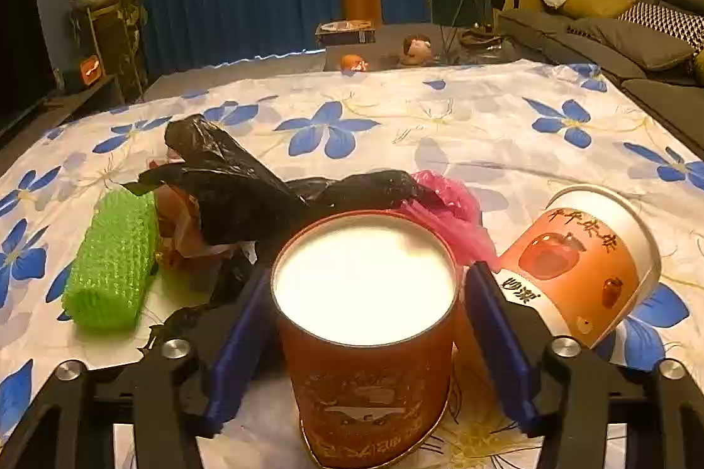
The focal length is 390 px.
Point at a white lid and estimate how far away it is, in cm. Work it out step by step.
Pixel: (365, 278)
Edge pixels: (272, 285), (456, 273)
Span in pixels = √((456 - 272)² + (285 - 273)²) = 184 px
Actual span ≈ 4.8 cm
Depth = focal length · actual span / span in pixels = 390 · 4.8 / 184 = 10.2 cm
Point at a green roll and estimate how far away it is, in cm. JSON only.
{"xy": [103, 295], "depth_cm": 15.8}
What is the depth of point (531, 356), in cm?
7.2
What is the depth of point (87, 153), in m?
0.357
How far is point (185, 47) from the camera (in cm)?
277.3
